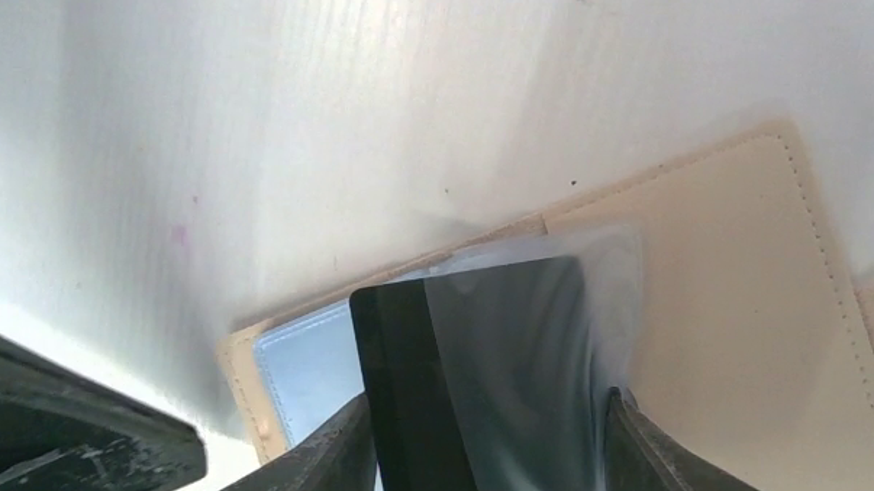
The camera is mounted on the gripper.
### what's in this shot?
A gripper's dark fingers are at a black flat item with a clear plastic part, over a stitched tan piece with a light blue panel on a pale surface.

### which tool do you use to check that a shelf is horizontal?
a spirit level

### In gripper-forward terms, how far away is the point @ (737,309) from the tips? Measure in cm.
1.4

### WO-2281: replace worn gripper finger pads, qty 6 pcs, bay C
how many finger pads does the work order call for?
6 pcs

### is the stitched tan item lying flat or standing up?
It's lying flat on the surface.

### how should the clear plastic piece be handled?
gently, without creasing it

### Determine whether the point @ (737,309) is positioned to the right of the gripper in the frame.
Yes

